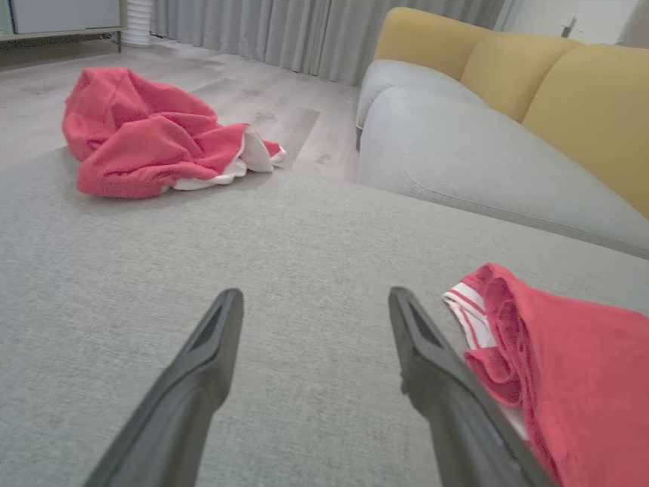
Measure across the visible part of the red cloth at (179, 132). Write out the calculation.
Real size ~ 16.3 cm
Edges: (64, 132), (254, 132)
Apparent size = 254 - 64 = 190 px
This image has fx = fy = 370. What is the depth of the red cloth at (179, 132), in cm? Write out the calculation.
Distance from the camera = focal length * real size / apparent size = 370 * 16.3 / 190 = 31.7 cm
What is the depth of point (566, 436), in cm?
17.0
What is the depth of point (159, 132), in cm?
31.1
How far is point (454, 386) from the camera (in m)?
0.073
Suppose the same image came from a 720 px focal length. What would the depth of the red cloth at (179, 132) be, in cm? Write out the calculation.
Distance from the camera = focal length * real size / apparent size = 720 * 16.3 / 190 = 61.8 cm
